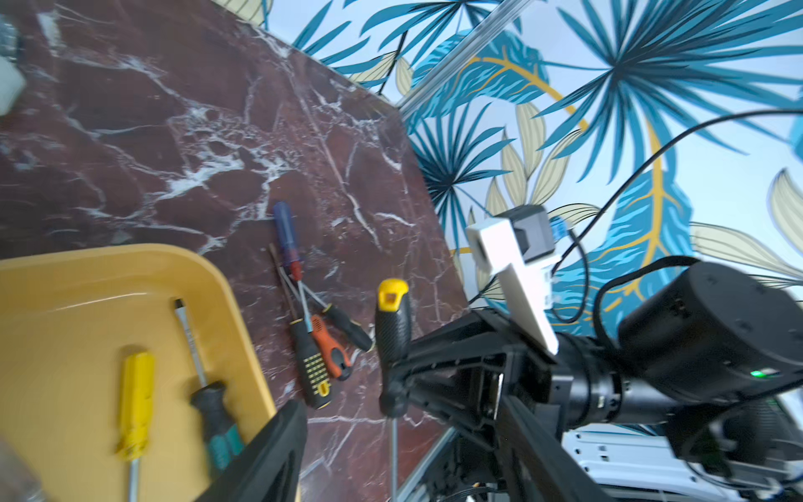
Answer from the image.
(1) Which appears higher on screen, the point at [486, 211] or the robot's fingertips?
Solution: the point at [486, 211]
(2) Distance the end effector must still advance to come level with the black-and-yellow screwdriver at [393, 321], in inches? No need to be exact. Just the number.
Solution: 3
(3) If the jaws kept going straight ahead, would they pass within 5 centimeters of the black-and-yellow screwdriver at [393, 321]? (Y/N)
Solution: Y
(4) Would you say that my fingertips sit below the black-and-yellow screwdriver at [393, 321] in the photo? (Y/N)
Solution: Y
